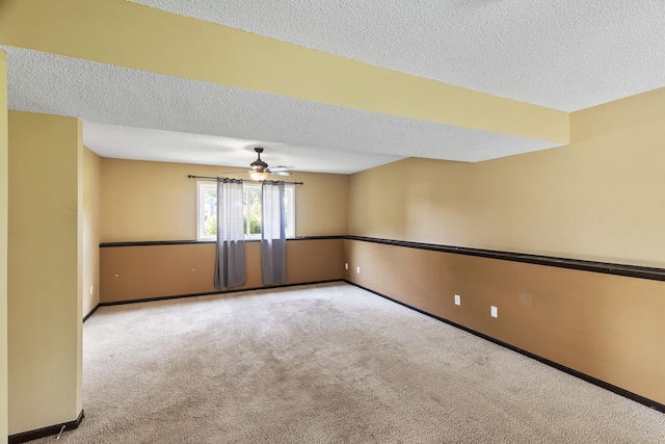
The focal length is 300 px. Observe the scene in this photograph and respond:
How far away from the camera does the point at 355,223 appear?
21.0 ft

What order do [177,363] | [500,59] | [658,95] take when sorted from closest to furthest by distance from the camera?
[500,59]
[658,95]
[177,363]

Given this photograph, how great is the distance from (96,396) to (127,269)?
2.95 m

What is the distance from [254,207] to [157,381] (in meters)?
3.67

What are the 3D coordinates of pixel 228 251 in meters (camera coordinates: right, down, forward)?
(-1.90, 0.53, 5.43)

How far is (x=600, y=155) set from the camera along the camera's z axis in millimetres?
2582

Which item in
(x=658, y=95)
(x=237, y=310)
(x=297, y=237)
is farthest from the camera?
(x=297, y=237)

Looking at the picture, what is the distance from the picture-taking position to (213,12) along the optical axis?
140cm

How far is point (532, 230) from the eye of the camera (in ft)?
10.2

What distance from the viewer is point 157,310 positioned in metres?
4.49

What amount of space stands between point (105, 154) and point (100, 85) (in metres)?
3.75

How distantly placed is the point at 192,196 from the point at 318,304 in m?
2.93

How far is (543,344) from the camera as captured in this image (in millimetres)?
2842

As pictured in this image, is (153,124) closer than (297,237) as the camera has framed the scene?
Yes

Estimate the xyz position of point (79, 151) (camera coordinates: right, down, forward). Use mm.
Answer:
(-1699, -475, 2004)

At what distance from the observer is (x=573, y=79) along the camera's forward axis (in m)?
2.09

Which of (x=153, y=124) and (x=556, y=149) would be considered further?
(x=556, y=149)

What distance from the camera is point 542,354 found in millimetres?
2850

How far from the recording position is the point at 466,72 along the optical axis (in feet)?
6.52

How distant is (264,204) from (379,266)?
97.2 inches

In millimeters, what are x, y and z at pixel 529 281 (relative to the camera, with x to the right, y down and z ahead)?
(1960, 590, 2971)

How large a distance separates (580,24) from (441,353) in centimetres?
281

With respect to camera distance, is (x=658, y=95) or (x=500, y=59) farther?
(x=658, y=95)
